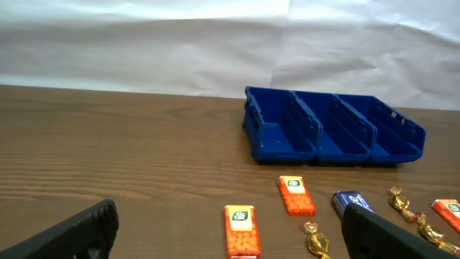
Q1. If this image is rotated 90 degrees clockwise, would the gold foil-wrapped candy at (318, 241) end up below or above the gripper?
A) above
B) below
A1. B

Q2. Suppose someone pokes the orange rectangular plastic mint box at (446, 207) so it slides left in the picture; does it go away from the centre or toward the centre of the frame?
A) away from the centre
B) toward the centre
A2. B

Q3. For the quickest grab of the blue tray at (307, 126), should the gripper parked at the right or left edge of the picture be used?
A) left
B) right
A3. B

